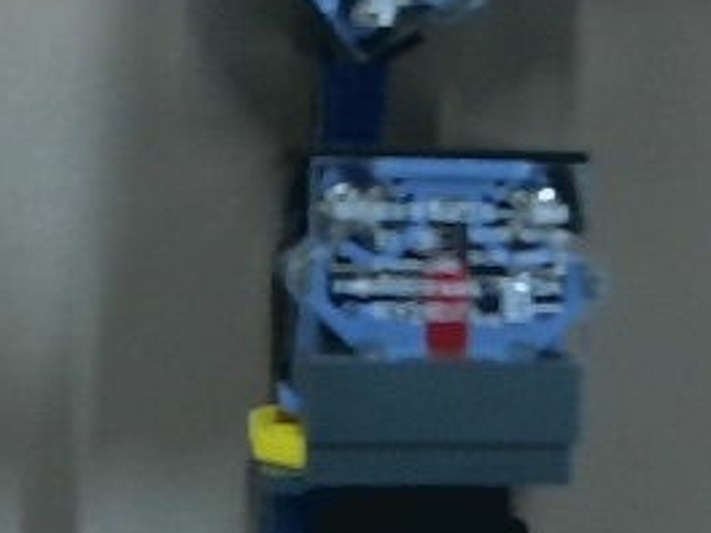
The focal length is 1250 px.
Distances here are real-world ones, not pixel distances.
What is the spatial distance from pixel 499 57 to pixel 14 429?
8.4 centimetres

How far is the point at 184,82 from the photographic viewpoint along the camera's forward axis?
6.60 inches

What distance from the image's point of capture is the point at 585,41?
173 millimetres

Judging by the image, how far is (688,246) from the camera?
17.9 centimetres

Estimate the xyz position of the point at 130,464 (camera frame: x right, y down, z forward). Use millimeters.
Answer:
(-31, 27, 173)

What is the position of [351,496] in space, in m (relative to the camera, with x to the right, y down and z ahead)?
(-0.001, 0.028, 0.154)

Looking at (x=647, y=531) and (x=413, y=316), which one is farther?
(x=647, y=531)

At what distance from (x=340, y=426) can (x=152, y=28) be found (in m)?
0.061

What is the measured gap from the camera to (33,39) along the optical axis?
165mm

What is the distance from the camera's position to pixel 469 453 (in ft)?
0.481

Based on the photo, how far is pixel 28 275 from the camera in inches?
6.64

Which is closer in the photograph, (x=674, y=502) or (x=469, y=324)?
(x=469, y=324)

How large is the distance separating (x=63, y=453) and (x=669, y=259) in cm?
8.9

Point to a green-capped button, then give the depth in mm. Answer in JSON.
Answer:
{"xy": [429, 407], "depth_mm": 146}

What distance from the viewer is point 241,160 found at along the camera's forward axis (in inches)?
6.69

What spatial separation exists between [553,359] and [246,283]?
0.046 meters

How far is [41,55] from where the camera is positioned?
165mm
